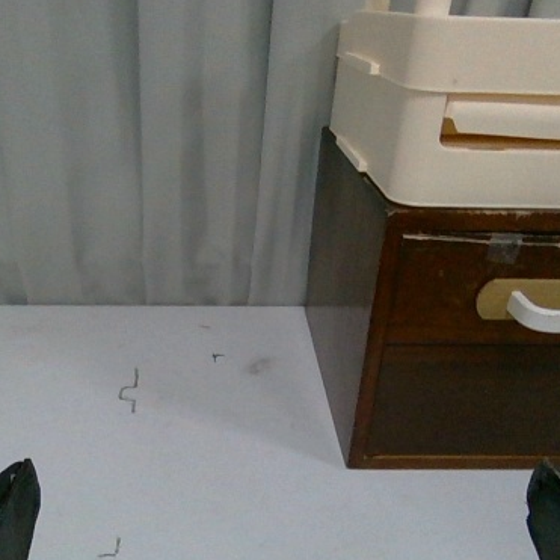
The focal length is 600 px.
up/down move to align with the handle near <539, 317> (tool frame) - Down by 11.3 centimeters
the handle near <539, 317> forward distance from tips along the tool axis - 26.9 centimeters
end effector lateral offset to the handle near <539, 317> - Right by 20.3 centimeters
